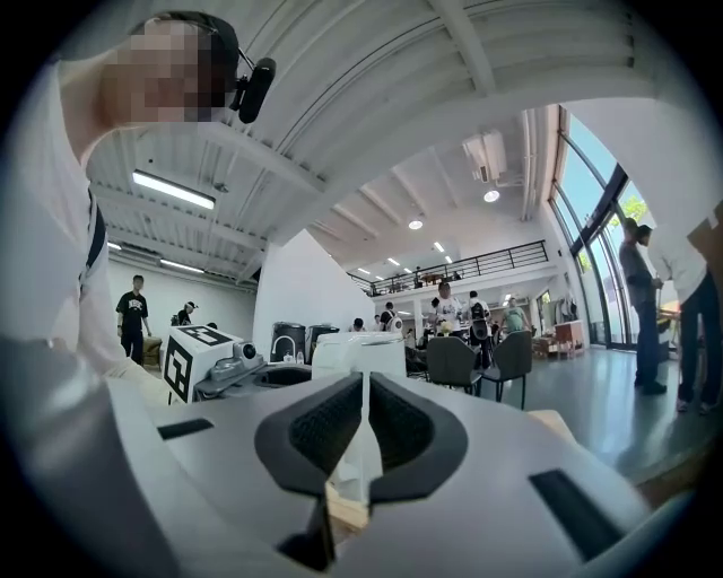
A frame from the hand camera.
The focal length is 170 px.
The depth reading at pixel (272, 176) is 175 centimeters.
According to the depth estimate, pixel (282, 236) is 260 centimeters from the camera.
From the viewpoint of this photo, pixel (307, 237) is 371 centimeters away.
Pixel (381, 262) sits 708 centimeters from the camera.
